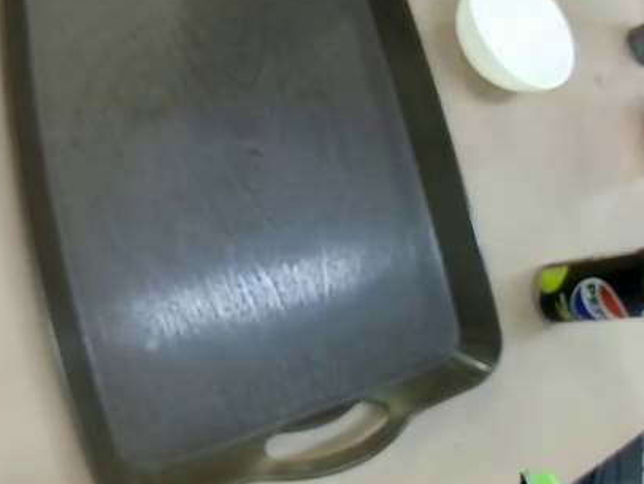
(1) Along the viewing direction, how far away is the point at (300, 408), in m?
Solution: About 0.361 meters.
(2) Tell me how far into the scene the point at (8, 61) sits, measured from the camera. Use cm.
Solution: About 30.3 centimeters.
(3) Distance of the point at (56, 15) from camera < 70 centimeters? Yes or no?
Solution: Yes.
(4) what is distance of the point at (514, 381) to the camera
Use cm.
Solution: About 43.7 centimeters.
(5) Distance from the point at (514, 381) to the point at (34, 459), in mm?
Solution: About 356 millimeters.
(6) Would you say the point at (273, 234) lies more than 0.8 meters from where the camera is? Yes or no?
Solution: No.
